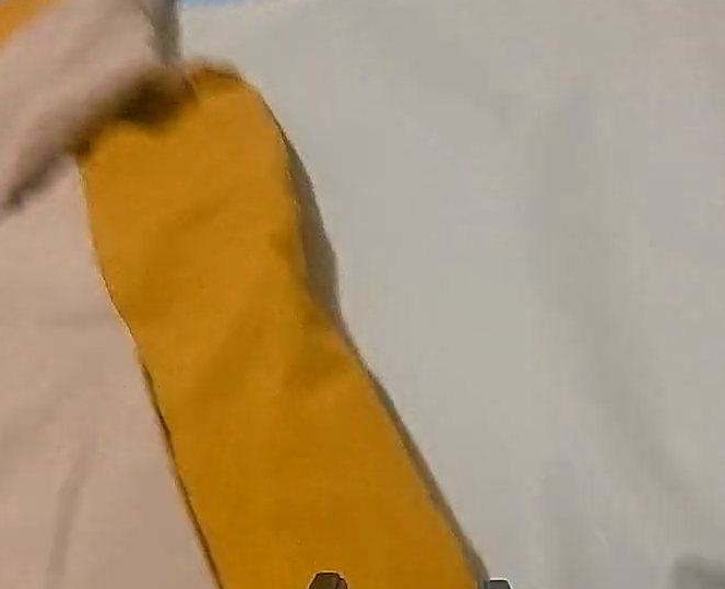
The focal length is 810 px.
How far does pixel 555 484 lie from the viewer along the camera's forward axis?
206mm

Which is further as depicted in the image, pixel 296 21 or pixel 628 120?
pixel 296 21

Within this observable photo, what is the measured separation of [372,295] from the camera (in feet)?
0.90

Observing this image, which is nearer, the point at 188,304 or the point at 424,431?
the point at 424,431

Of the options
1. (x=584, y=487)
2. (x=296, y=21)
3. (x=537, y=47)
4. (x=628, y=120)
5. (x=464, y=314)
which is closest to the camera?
(x=584, y=487)

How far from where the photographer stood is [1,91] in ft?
1.33

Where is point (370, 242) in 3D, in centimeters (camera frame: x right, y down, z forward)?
(0.3, -1.9, 29.2)

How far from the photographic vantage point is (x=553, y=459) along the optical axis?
212 mm

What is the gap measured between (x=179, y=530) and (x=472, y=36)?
0.26 metres

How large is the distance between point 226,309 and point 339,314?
37 mm

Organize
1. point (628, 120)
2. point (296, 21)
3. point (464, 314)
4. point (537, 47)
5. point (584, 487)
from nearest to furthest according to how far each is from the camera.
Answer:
point (584, 487)
point (464, 314)
point (628, 120)
point (537, 47)
point (296, 21)

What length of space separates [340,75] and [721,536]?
27.3 cm

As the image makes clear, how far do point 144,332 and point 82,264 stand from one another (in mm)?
69

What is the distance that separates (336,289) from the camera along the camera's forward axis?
28.1 centimetres

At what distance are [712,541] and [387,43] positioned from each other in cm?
28.4

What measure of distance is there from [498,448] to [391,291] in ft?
0.24

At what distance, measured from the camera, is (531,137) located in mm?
307

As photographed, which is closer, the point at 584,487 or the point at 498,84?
the point at 584,487

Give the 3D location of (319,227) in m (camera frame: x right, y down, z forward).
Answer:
(-0.016, -0.025, 0.306)

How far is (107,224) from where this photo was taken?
1.046ft

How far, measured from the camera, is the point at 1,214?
0.38m

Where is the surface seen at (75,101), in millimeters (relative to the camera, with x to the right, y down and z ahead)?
(-139, -97, 375)

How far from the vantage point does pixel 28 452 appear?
255 mm
